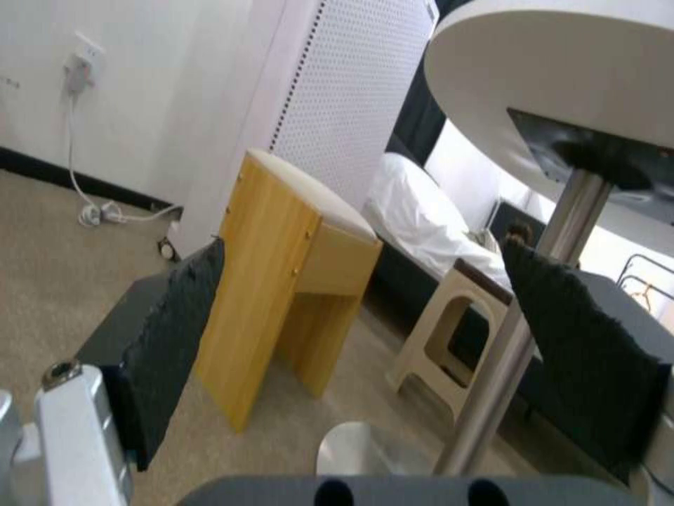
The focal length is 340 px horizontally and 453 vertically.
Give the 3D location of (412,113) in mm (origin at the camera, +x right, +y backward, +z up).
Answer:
(528, -2384, 734)

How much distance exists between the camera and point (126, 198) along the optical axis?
125.0 centimetres

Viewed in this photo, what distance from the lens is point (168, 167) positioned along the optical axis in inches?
53.73

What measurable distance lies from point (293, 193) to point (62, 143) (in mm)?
939

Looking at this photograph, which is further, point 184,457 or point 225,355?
point 225,355

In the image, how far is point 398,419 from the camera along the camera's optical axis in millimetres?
947

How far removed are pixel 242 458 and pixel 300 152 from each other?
608 millimetres

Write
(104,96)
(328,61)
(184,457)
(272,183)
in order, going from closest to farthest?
1. (184,457)
2. (272,183)
3. (328,61)
4. (104,96)

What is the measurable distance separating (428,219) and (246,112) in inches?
44.65

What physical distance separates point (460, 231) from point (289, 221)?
1.271 meters

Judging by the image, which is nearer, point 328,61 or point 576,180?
point 576,180

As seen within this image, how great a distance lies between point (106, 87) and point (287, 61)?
0.703 m

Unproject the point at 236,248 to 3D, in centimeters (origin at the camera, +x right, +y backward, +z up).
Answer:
(-21.4, -72.5, 0.7)

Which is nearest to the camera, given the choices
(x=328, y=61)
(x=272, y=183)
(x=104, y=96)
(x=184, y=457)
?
(x=184, y=457)

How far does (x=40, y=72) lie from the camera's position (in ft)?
3.311

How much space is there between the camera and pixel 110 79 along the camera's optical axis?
1128mm

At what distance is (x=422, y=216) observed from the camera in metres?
1.825

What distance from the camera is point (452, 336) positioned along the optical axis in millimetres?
1398

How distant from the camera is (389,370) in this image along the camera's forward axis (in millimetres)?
1189

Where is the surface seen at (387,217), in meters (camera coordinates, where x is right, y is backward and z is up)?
(0.292, -1.962, 0.153)

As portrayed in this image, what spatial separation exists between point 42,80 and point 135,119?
0.849 feet

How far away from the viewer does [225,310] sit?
73.2 centimetres
